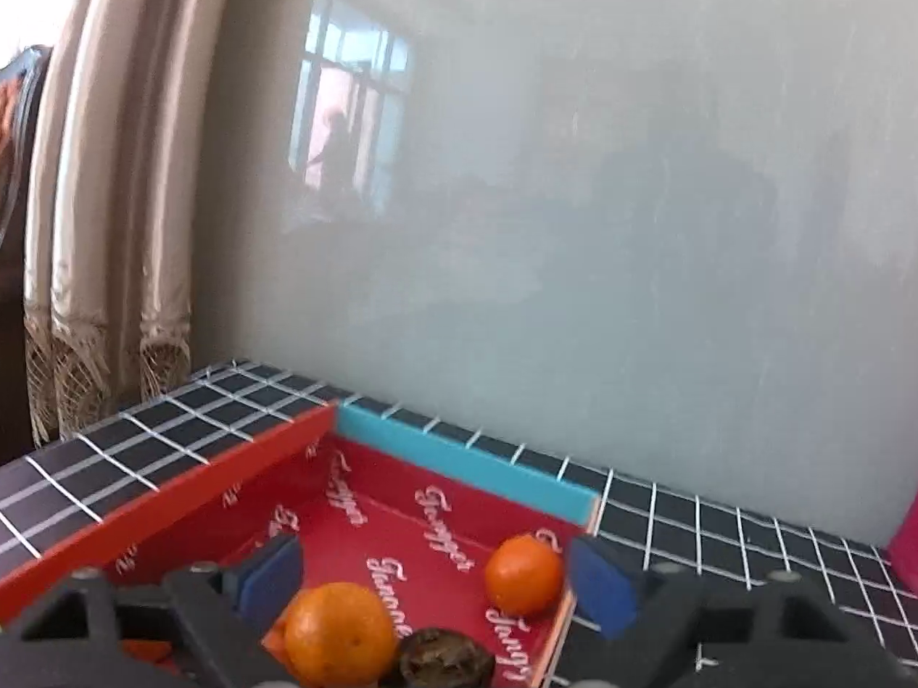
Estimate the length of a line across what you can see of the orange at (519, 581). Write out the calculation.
True size ~ 3.9 cm
Endpoints: (496, 607), (550, 547)
Apparent size = sqrt((550 - 496)**2 + (607 - 547)**2) = 81 px
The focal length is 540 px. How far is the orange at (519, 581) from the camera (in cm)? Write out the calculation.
Distance = focal length * true size / apparent size = 540 * 3.9 / 81 = 26.0 cm
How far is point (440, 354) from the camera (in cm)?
49.8
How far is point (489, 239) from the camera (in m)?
0.450
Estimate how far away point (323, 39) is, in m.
0.442
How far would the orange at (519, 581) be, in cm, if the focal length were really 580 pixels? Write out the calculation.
Distance = focal length * true size / apparent size = 580 * 3.9 / 81 = 27.9 cm
